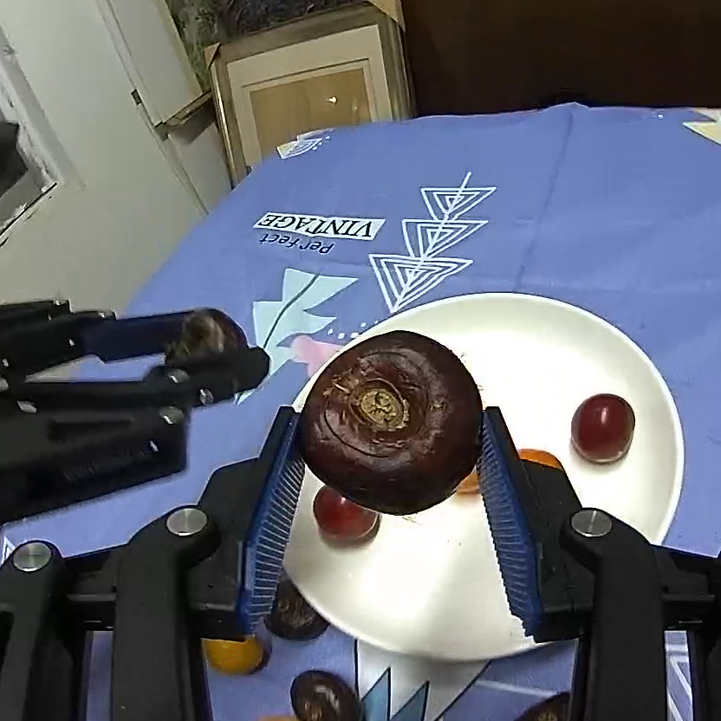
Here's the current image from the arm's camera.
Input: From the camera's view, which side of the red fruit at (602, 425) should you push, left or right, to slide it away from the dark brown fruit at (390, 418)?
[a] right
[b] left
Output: [b] left
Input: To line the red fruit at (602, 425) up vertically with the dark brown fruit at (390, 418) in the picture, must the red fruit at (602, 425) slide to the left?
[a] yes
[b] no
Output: [a] yes
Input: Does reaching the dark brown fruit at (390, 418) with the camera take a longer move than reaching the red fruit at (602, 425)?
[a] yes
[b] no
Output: [b] no
